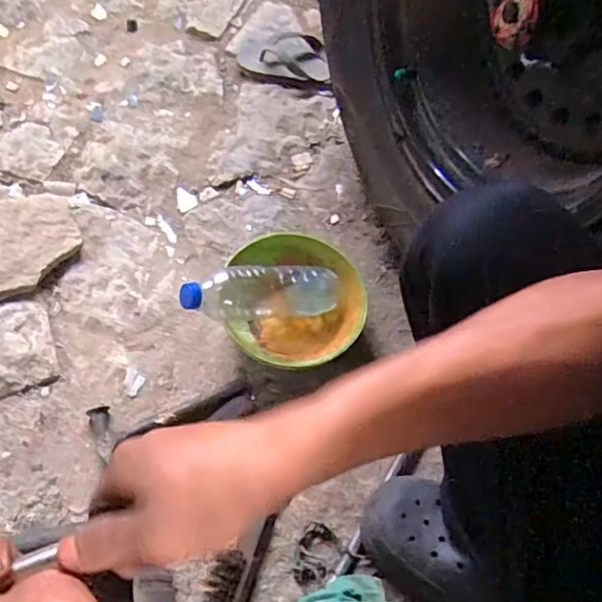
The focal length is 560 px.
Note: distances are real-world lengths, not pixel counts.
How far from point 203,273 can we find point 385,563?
0.449 meters

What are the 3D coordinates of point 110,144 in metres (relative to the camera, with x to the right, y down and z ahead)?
(-0.327, -0.268, 0.939)

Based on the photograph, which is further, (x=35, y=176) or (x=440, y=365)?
(x=35, y=176)

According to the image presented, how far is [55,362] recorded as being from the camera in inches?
29.53

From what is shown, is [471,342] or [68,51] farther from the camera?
[68,51]

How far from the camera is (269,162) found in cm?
92.4

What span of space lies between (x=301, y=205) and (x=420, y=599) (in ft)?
1.830

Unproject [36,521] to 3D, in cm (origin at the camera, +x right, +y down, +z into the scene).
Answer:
(-32.1, 26.7, 66.6)

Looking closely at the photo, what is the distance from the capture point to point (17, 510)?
0.667 meters

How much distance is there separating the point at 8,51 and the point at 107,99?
0.241 metres

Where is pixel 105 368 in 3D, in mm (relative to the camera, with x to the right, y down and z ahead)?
(-267, 92, 753)

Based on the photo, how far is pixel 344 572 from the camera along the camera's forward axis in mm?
633

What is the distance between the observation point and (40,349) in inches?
29.60

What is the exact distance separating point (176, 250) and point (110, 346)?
0.183 meters

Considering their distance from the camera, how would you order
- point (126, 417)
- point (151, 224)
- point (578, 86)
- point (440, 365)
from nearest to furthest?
point (440, 365) → point (578, 86) → point (126, 417) → point (151, 224)

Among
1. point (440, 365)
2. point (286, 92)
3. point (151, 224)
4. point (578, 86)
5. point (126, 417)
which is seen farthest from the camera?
point (286, 92)

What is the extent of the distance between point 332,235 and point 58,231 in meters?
0.413

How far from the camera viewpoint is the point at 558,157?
597 mm

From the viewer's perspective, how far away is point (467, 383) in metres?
0.295

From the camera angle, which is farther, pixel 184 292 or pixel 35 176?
pixel 35 176

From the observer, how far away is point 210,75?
1009 millimetres

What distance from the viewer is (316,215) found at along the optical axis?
88.6cm

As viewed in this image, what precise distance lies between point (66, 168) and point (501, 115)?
0.672m
